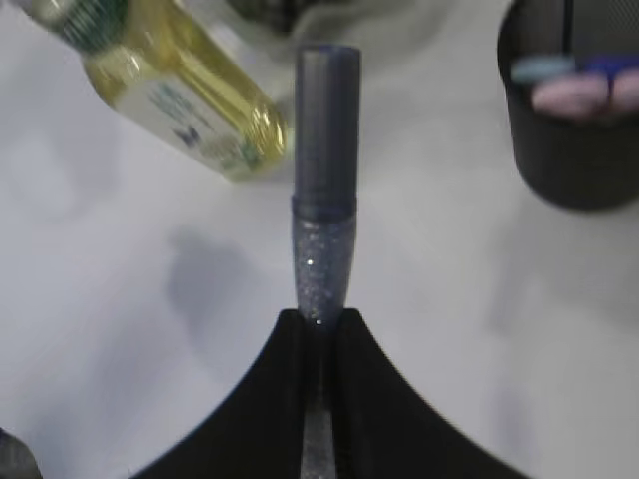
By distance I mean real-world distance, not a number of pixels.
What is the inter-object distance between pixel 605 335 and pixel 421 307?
9.9 centimetres

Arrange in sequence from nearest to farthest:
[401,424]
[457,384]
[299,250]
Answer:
[401,424] → [299,250] → [457,384]

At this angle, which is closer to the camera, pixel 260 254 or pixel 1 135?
pixel 260 254

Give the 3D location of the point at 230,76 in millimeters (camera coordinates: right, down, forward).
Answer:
(-61, -97, 330)

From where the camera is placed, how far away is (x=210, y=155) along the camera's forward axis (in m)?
0.345

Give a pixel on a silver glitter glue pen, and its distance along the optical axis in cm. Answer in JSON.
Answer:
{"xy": [324, 215], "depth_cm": 9.9}

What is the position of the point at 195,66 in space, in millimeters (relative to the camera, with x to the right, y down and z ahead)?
(-74, -90, 288)

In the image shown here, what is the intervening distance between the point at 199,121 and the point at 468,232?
183 mm

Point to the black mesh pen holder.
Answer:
(574,140)

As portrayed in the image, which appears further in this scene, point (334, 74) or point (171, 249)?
point (171, 249)

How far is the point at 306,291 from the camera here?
10.6cm

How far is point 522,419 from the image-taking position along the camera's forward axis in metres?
0.268

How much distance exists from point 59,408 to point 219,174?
23.5cm

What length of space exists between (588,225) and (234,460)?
273 millimetres

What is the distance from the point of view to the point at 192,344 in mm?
371

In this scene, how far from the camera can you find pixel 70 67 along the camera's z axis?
523 mm

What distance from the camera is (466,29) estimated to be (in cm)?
34.0

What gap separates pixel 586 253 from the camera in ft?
0.907

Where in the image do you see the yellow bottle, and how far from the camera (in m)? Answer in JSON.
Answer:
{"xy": [185, 94], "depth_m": 0.287}

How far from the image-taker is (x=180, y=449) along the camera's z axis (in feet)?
0.217
